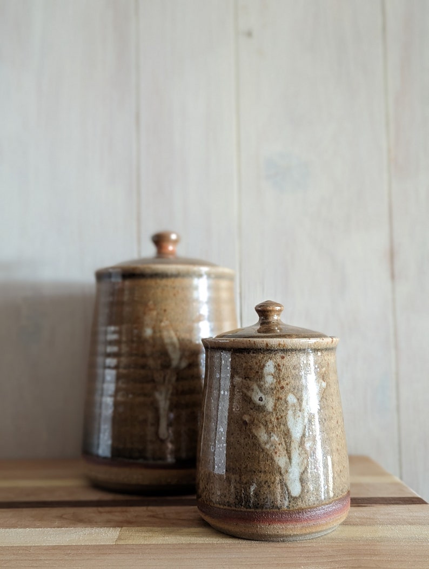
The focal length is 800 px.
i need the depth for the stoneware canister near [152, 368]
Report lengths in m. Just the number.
0.697
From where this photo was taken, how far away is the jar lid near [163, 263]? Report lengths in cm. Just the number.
71.2
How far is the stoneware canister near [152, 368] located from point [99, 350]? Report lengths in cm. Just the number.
6.0
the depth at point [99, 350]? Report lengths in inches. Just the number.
28.6
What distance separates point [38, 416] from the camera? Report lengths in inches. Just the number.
33.1
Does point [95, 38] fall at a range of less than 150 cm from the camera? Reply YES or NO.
YES
